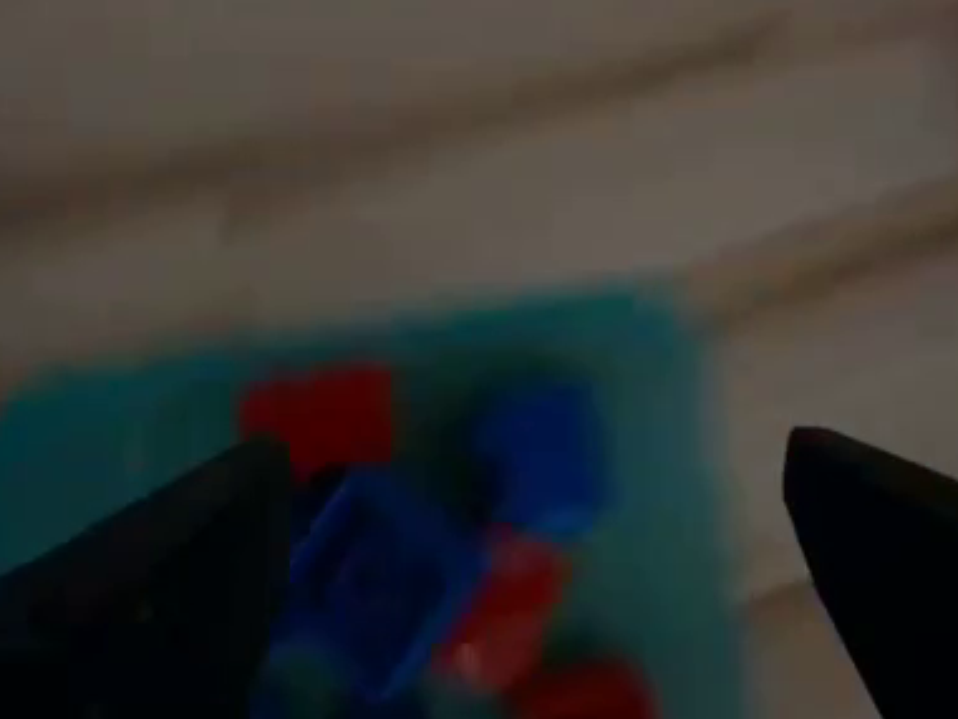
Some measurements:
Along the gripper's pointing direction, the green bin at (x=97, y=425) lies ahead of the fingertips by 8.0 cm.
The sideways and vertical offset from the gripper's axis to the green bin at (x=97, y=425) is 10.3 cm left and 3.7 cm down.
